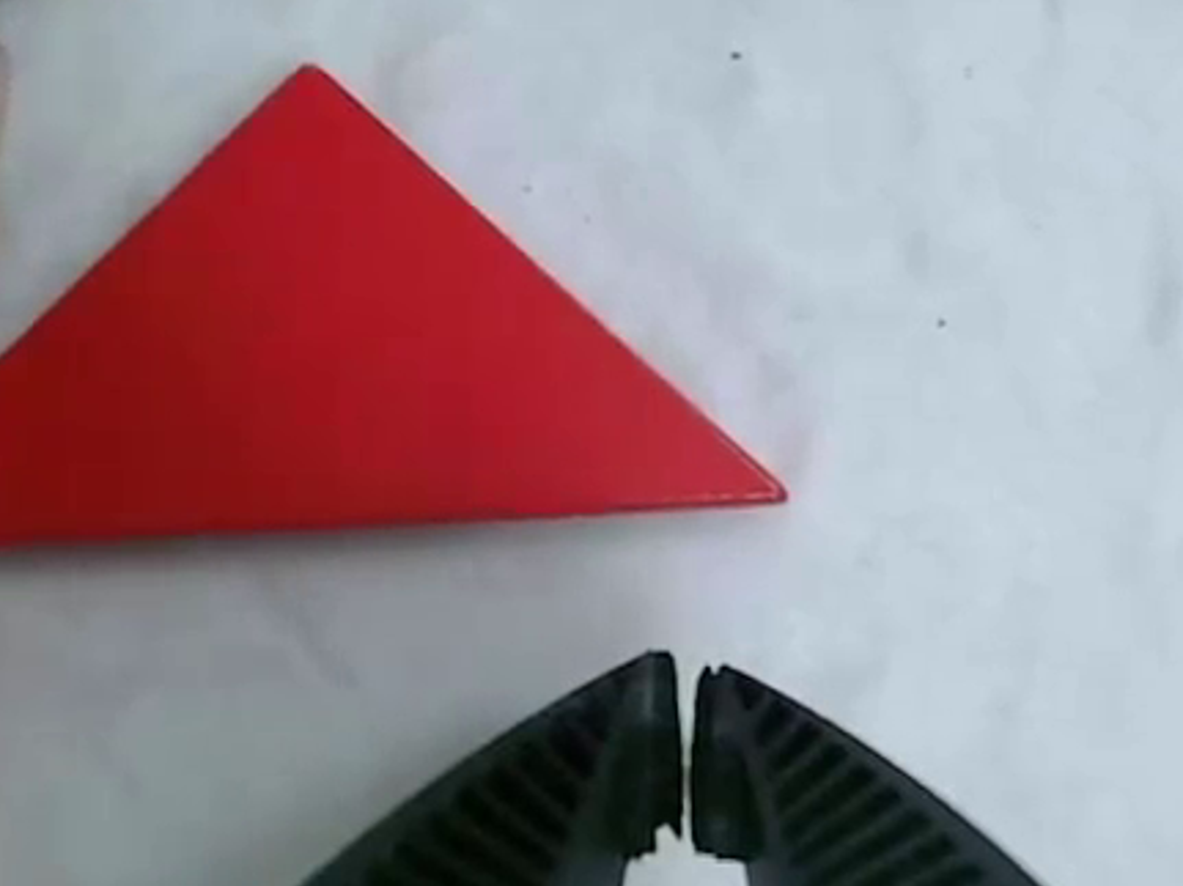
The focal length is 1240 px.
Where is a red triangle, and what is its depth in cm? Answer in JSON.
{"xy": [322, 349], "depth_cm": 12.8}
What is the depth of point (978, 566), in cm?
14.5
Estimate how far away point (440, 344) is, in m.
0.13
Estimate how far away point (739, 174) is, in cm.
14.4
